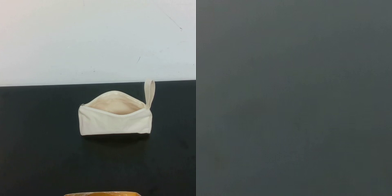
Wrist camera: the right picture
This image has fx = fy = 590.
### I'd like to know which is nearer the camera: point <356, 194> or point <263, 32>.
point <356, 194>

### I'd like to know which is nearer the camera: point <359, 131> or point <239, 11>.
point <359, 131>

### How far off is point <367, 170> from whoever took this picture?
34.5 cm

### Length of the straight line joining point <356, 194> and point <359, 131>?
5.4 cm

### What is the depth value of point <378, 135>?
36.9 cm

### If I'm looking through this camera, how far away is point <226, 185>?
35.1 cm

### How far is it from point <239, 11> over to point <378, 135>?
20.5 cm

